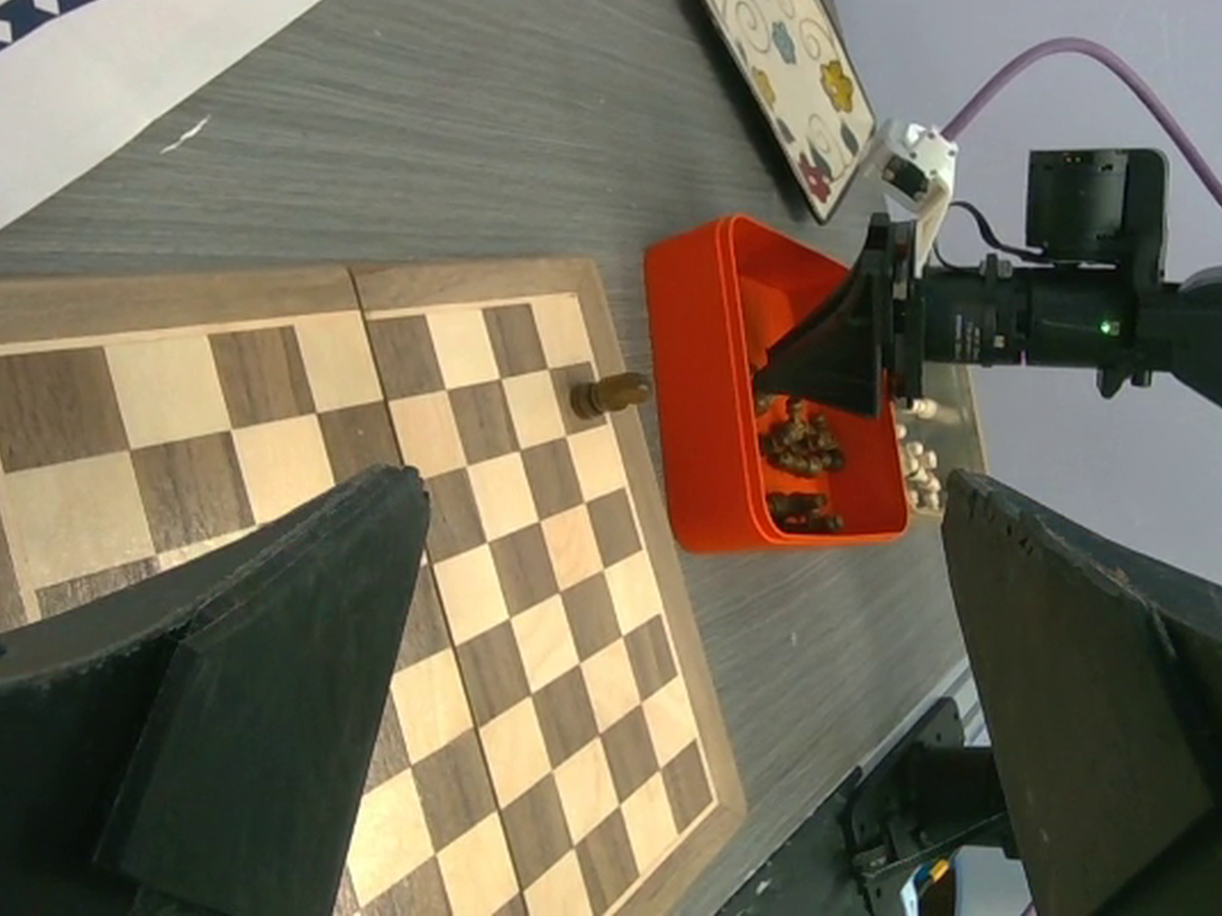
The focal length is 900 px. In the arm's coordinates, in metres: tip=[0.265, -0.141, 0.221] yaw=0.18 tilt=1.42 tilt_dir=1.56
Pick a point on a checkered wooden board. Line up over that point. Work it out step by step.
Checkered wooden board: at (553, 766)
Spot straight below the gripper: (136, 621)
Gap right in the picture ≈ 0.154 m
Gap up in the picture ≈ -0.034 m
Picture right, in the arm's axes = (cos(yaw), sin(yaw)) = (cos(0.18), sin(0.18)) = (0.984, 0.179)
Picture up, in the arm's axes = (-sin(yaw), cos(yaw)) = (-0.179, 0.984)
Move = gap right × picture right + gap up × picture up = 0.154 × (0.984, 0.179) + (-0.034) × (-0.179, 0.984) = (0.158, -0.006) m
Target = tip + move = (0.265, -0.141) + (0.158, -0.006) = (0.423, -0.147) m
Length of the move = √(0.158² + (-0.006)²) = 0.158 m
Lined up to begin with (within 0.02 m)? 0.158 ≥ 0.02, so no
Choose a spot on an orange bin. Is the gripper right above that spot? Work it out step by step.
Orange bin: at (732, 282)
Spot straight below the gripper: (136, 621)
Gap right in the picture ≈ 0.226 m
Gap up in the picture ≈ 0.206 m
Picture right, in the arm's axes = (cos(yaw), sin(yaw)) = (cos(0.18), sin(0.18)) = (0.984, 0.179)
Picture up, in the arm's axes = (-sin(yaw), cos(yaw)) = (-0.179, 0.984)
Move = gap right × picture right + gap up × picture up = 0.226 × (0.984, 0.179) + 0.206 × (-0.179, 0.984) = (0.186, 0.243) m
Target = tip + move = (0.265, -0.141) + (0.186, 0.243) = (0.451, 0.102) m
Length of the move = √(0.186² + 0.243²) = 0.306 m
Lined up (within 0.02 m)? 0.306 ≥ 0.02, so no
